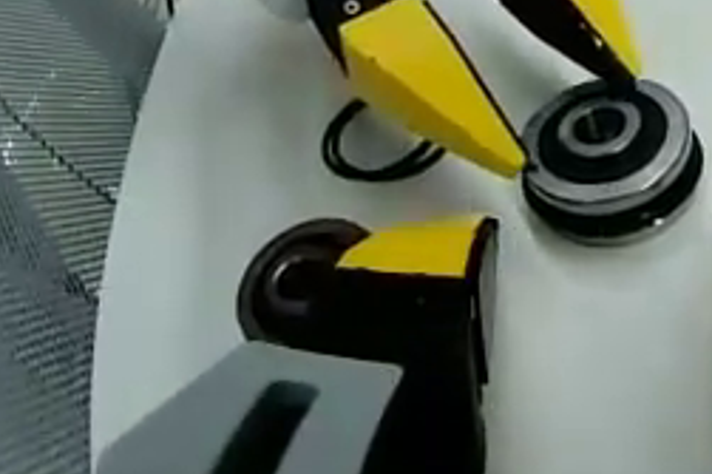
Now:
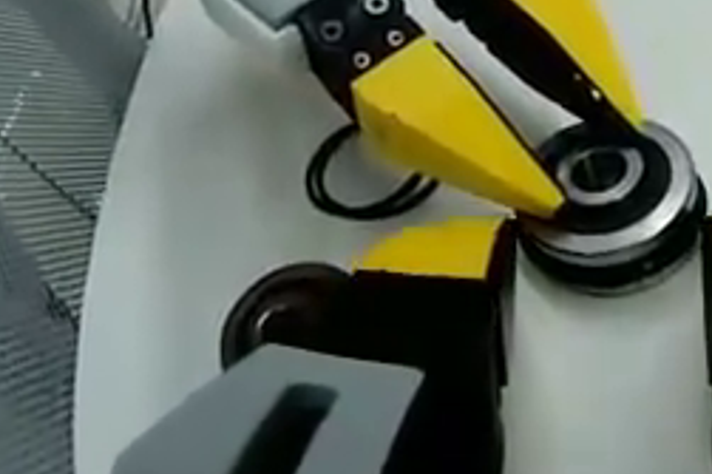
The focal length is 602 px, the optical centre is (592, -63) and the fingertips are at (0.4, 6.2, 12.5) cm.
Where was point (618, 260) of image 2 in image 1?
[615, 208]
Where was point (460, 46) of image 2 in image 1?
[468, 2]
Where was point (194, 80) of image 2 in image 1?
[216, 54]
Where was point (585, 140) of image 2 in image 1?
[591, 97]
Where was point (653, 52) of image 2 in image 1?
[667, 24]
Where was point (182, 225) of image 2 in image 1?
[204, 186]
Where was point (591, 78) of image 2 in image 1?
[595, 28]
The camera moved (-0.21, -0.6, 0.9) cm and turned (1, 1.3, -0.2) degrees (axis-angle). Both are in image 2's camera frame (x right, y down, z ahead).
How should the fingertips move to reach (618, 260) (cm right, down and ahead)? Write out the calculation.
In image 1: (615, 208)
Lens distortion: too large to triangulate
Estimated depth ≈ 11.5 cm
Right of the camera ≈ 0.6 cm
Down from the camera ≈ 6.9 cm
Offset = (right, down, depth) - fingertips = (0.6, 6.9, 11.5) - (0.4, 6.2, 12.5) = (0.2, 0.7, -1.0) cm
Between the fingers? yes
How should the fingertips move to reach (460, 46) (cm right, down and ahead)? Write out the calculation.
In image 1: (468, 2)
Lens distortion: too large to triangulate
Estimated depth ≈ 22.5 cm
Right of the camera = (x - centre x) · depth / focal length = (460 - 592) · 22.5 / 602 = -4.9 cm
Down from the camera = (y - centre y) · depth / focal length = (46 - (-63)) · 22.5 / 602 = 4.1 cm
Offset = (right, down, depth) - fingertips = (-4.9, 4.1, 22.5) - (0.4, 6.2, 12.5) = (-5.3, -2.1, 10.0) cm
Between the fingers? no
